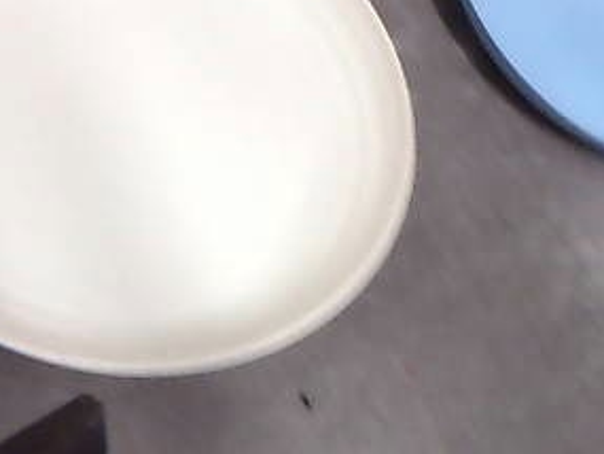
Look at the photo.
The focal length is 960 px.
measured depth of pixel (151, 336) = 13 in.
camera depth of pixel (107, 245) = 13 in.
distance camera to pixel (367, 374) = 14 in.
pixel (416, 363) / pixel (151, 336) distance = 4 in.
